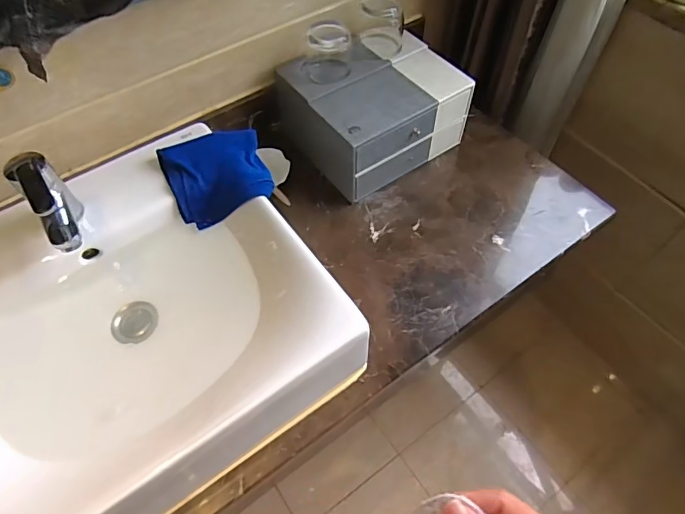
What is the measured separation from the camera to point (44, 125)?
62.9cm

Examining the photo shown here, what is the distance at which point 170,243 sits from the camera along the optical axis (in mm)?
650

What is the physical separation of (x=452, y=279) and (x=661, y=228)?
1.910 feet

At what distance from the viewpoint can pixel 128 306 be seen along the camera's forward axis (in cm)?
61.6

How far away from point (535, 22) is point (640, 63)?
0.690ft

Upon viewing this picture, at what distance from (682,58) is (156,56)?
86.3 cm

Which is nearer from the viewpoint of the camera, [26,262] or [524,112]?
[26,262]

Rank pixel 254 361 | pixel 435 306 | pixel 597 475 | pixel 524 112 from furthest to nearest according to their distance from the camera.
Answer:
pixel 597 475 → pixel 524 112 → pixel 435 306 → pixel 254 361

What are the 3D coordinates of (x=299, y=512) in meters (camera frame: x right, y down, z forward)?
(-0.103, 0.618, 1.130)

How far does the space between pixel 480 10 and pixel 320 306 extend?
2.340 feet

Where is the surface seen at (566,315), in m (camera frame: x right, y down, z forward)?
(0.653, 0.169, 1.362)

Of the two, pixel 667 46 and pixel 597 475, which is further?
pixel 597 475

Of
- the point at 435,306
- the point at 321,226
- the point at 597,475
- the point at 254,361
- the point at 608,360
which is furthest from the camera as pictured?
the point at 608,360

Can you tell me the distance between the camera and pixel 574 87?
3.082 feet

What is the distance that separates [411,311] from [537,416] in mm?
788

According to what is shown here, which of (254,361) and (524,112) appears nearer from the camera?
(254,361)

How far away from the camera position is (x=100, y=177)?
0.633 metres

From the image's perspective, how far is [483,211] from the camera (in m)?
0.786

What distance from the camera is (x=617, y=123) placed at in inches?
37.91

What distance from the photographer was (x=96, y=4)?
1.754 ft

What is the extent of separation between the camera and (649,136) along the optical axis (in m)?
0.929

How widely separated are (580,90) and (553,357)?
0.793m

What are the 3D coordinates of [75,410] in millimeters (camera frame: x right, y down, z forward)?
(-300, 172, 522)
